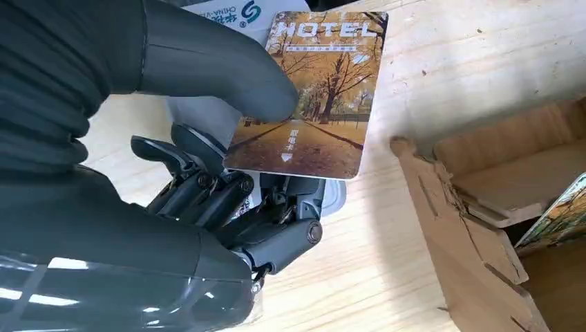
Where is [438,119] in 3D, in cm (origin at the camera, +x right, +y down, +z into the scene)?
(9.8, -3.3, 20.1)

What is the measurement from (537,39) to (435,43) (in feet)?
0.221

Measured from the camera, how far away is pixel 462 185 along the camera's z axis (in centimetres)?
17.2

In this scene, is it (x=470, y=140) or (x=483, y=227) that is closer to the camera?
(x=483, y=227)

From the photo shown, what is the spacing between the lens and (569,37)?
19.0 centimetres

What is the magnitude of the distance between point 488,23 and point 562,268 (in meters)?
0.150

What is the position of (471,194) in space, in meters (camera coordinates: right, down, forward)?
(0.095, 0.014, 0.159)

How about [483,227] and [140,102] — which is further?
[140,102]

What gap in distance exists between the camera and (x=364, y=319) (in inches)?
9.32

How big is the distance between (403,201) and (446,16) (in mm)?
123

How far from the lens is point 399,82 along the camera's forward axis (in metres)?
0.193

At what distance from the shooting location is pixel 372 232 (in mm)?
219

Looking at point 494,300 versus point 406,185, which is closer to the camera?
point 494,300

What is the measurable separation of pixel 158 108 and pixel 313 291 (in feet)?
0.558

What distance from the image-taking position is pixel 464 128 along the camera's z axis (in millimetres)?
203

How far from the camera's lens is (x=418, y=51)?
0.188 metres

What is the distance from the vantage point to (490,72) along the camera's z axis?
0.194 meters
